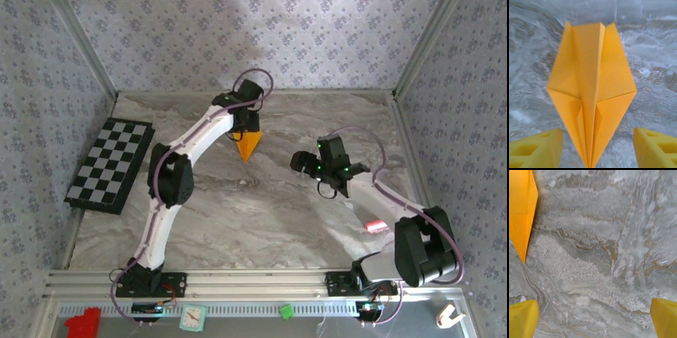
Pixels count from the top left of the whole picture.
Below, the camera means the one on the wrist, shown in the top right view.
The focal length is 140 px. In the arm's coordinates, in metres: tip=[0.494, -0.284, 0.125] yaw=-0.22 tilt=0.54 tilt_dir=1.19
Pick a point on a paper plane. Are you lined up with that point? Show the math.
Paper plane: at (592, 91)
Spot straight below the gripper: (591, 118)
Offset right in the image ≈ 0.000 m
Offset up in the image ≈ 0.033 m
Image right, in the arm's axes = (cos(yaw), sin(yaw)) = (cos(-0.22), sin(-0.22)) = (0.976, -0.218)
Image up, in the arm's axes = (-sin(yaw), cos(yaw)) = (0.218, 0.976)
Move = offset right · image right + offset up · image up = 0.000 · (0.976, -0.218) + 0.033 · (0.218, 0.976) = (0.007, 0.032) m
New position = tip + move = (0.494, -0.284) + (0.007, 0.032) = (0.501, -0.252) m
Distance to move = √(0.007² + 0.032²) = 0.033 m
Lined up (within 0.02 m)? 0.033 ≥ 0.02, so no
